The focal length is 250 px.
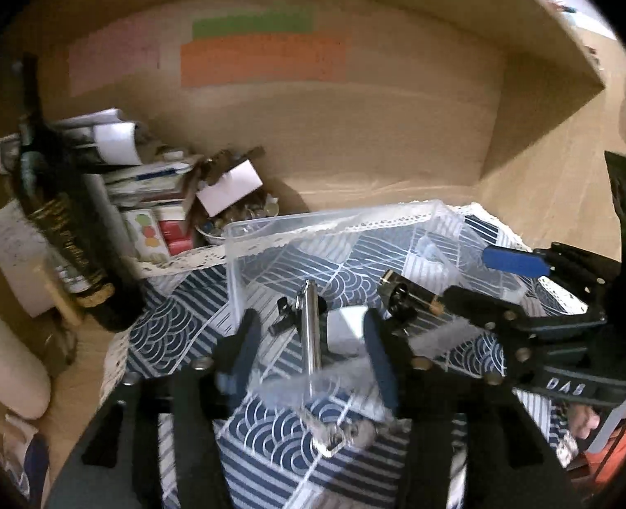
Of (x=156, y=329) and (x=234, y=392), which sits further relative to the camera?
(x=156, y=329)

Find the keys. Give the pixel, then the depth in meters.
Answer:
(337, 433), 0.157 meters

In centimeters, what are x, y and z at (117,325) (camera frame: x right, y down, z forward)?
(-20.7, 7.6, 20.1)

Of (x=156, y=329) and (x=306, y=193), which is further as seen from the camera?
(x=306, y=193)

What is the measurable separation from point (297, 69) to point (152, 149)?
0.199m

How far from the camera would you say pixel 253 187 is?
0.269 metres

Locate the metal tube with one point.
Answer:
(310, 331)

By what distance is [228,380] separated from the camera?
71 millimetres

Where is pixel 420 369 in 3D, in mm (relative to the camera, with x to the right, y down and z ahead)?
(36, 38, 72)

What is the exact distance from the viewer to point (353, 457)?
142 mm

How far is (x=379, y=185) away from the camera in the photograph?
0.391 m

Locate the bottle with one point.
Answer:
(61, 215)

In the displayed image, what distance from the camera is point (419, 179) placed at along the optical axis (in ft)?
1.303

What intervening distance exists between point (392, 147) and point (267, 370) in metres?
0.343

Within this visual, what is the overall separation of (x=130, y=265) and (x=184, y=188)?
0.355ft

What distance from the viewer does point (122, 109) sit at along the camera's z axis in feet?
0.699

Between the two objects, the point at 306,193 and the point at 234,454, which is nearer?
the point at 234,454

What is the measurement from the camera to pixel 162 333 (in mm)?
204

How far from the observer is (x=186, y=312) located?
0.223 m

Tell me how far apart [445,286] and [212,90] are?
0.373 metres
